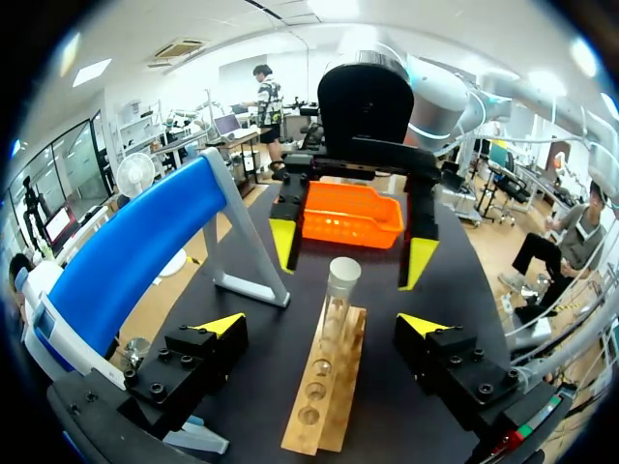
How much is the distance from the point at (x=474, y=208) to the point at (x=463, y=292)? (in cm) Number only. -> 238.8
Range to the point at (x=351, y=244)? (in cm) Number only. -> 48.2
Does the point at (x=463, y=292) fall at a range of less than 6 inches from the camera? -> no
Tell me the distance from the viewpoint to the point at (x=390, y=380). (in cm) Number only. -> 24.7
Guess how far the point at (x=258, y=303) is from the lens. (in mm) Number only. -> 359
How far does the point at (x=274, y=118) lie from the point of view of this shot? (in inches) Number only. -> 78.3
